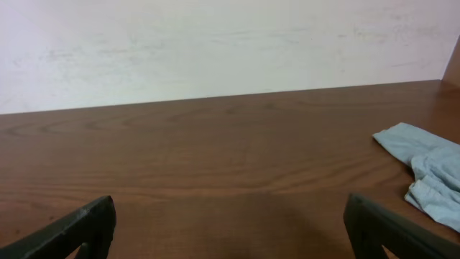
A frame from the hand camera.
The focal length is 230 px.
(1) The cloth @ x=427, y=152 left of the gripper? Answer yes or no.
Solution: no
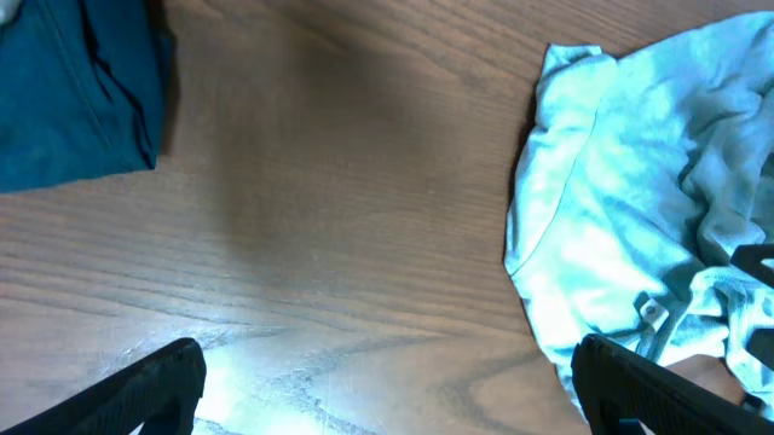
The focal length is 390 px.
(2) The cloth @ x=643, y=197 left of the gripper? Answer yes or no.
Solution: no
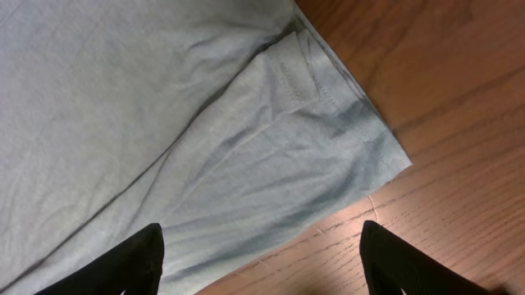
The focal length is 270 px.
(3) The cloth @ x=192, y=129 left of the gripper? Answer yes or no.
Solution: yes
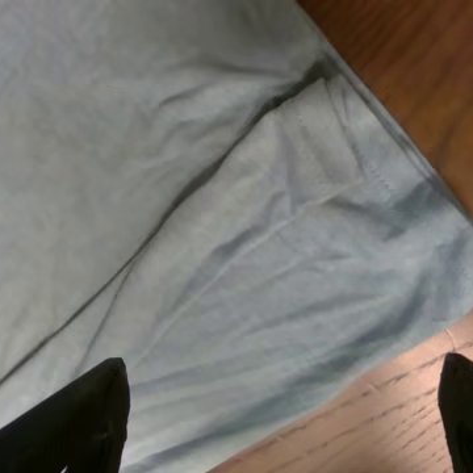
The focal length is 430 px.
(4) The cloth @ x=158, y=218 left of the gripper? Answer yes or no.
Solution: yes
